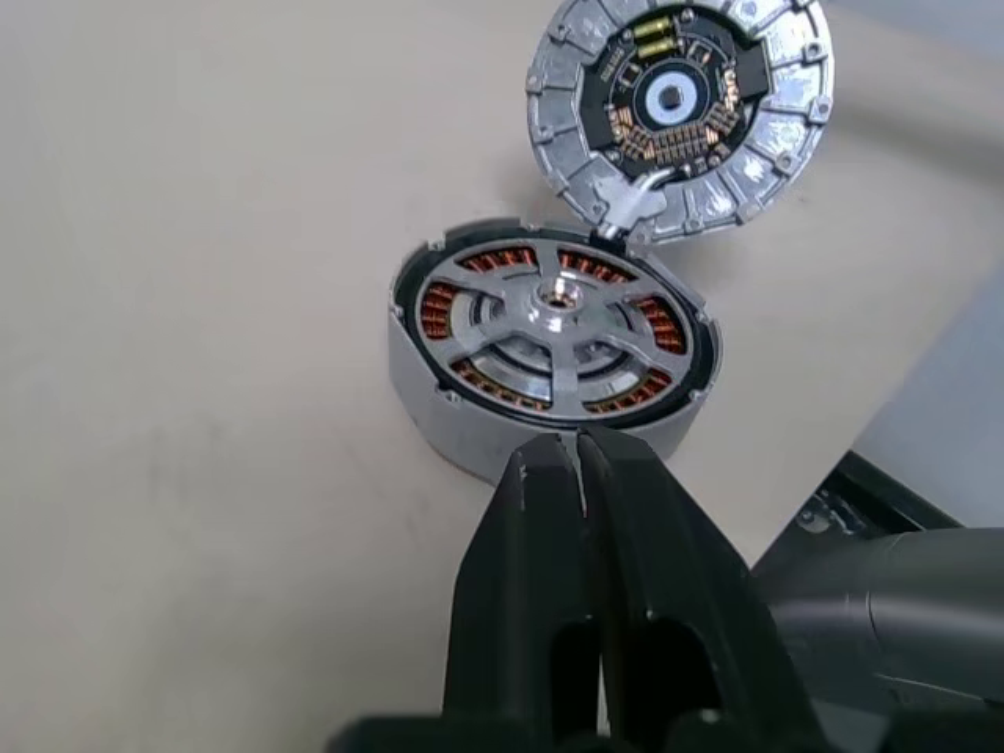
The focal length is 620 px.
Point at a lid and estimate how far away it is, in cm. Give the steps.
Position in the image: (678, 113)
Endpoints: (529, 121), (827, 121)
Apparent size = 827 - 529 = 298 px
Actual size ≈ 8.4 cm
Distance = focal length * actual size / apparent size = 620 * 8.4 / 298 = 17.5 cm
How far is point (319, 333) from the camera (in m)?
0.186
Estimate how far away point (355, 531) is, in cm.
14.6
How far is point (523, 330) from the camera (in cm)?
15.5
